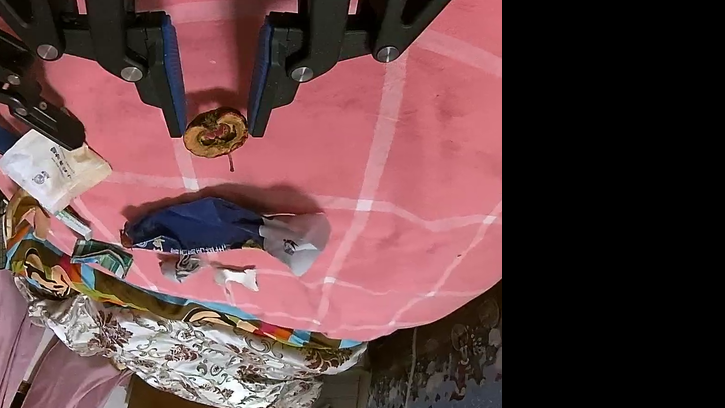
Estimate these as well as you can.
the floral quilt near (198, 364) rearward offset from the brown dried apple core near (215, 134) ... 85.6 cm
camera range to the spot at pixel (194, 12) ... 10.0 cm
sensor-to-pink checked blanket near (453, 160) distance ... 12.4 cm
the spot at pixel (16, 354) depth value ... 93.0 cm
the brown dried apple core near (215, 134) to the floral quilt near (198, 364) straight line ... 110.2 cm
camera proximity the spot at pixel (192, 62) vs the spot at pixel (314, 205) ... the spot at pixel (192, 62)
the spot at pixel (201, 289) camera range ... 31.5 cm
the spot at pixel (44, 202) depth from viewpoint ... 17.3 cm
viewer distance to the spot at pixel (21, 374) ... 93.7 cm
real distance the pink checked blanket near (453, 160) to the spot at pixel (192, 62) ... 14.1 cm
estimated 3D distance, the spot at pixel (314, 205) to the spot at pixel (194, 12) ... 12.4 cm
